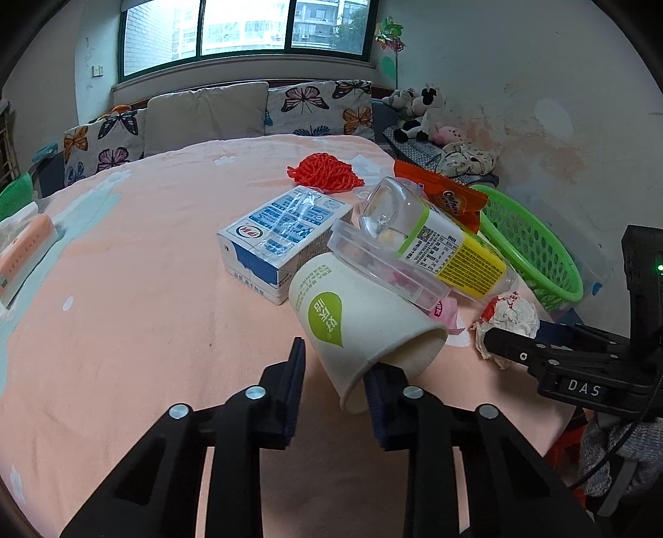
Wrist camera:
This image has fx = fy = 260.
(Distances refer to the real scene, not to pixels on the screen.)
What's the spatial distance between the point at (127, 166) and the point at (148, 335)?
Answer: roughly 19.6 inches
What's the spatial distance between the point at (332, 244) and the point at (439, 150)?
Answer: roughly 46.4 inches
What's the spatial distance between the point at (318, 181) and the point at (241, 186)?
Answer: roughly 4.5 inches
